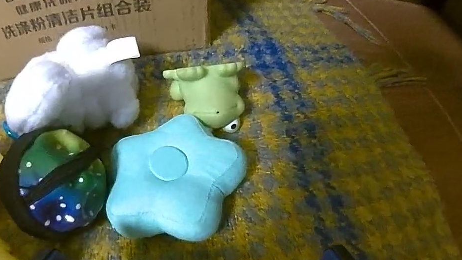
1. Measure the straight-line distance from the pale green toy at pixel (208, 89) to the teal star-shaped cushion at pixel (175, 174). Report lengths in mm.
62 millimeters
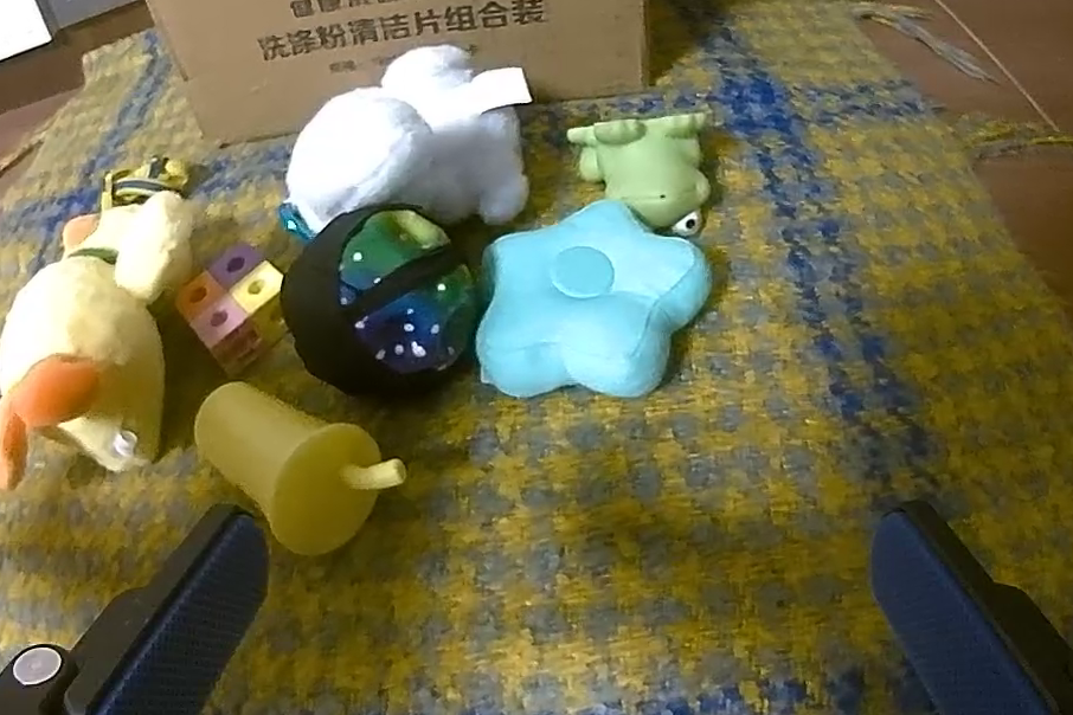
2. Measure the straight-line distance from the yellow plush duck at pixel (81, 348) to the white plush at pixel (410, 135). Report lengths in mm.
126 millimeters
